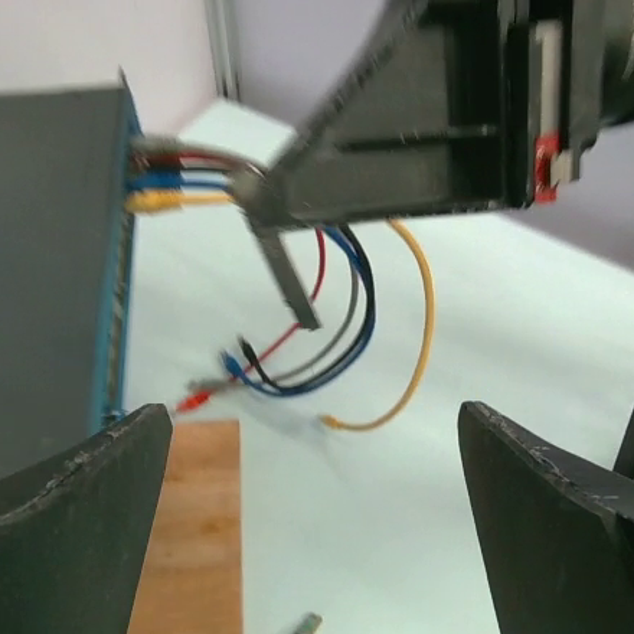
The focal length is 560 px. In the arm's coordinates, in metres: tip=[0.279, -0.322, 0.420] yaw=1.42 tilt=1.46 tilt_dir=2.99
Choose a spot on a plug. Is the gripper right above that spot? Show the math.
Plug: at (309, 626)
Where the gripper would land: (313, 622)
Offset right in the image ≈ -0.005 m
Offset up in the image ≈ -0.003 m
Image right, in the arm's axes = (cos(yaw), sin(yaw)) = (cos(1.42), sin(1.42)) = (0.150, 0.989)
Image up, in the arm's axes = (-sin(yaw), cos(yaw)) = (-0.989, 0.150)
Move = offset right × image right + offset up × image up = -0.005 × (0.150, 0.989) + (-0.003) × (-0.989, 0.150) = (0.002, -0.005) m
Goal = tip + move = (0.279, -0.322) + (0.002, -0.005) = (0.281, -0.327) m
Length of the move = √(0.002² + (-0.005)²) = 0.005 m
Lined up (within 0.02 m)? 0.005 < 0.02, so yes
